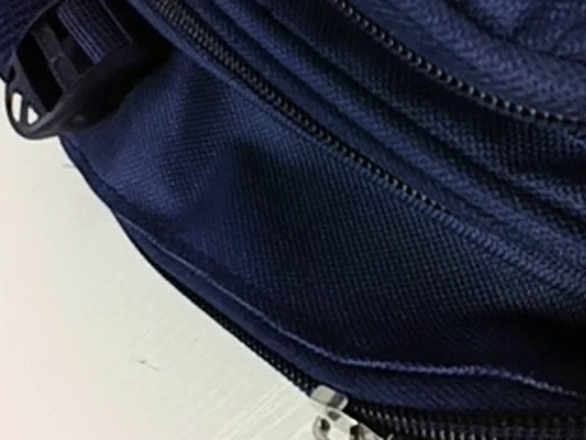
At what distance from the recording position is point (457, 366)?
0.292ft

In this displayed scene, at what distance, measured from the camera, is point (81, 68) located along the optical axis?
136mm

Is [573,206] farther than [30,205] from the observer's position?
No

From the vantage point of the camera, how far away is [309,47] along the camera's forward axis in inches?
4.00

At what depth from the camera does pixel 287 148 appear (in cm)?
11.8

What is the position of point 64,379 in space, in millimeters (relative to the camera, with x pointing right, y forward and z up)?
(-74, 197, -51)

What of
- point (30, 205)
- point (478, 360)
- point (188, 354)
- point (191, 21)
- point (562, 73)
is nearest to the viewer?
point (562, 73)

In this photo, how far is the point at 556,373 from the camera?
0.264 ft

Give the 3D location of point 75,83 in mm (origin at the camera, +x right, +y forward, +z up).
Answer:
(-48, 135, 29)

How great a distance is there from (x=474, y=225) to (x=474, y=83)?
0.082 feet

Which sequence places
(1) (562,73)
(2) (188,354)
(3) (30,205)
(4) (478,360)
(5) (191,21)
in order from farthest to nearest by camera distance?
(3) (30,205) → (2) (188,354) → (5) (191,21) → (4) (478,360) → (1) (562,73)

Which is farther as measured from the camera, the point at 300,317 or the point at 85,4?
the point at 85,4

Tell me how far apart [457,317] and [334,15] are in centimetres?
5.0

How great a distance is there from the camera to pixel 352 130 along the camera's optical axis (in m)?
0.101

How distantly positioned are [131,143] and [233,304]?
45mm

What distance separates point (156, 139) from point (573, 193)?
0.288 ft

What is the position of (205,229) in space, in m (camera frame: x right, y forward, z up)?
(-0.017, 0.125, -0.002)

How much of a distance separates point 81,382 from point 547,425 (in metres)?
0.157

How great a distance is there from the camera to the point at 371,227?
0.107m

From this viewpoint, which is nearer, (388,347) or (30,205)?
(388,347)

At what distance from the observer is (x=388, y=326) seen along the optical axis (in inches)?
3.90

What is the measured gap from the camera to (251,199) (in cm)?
12.0
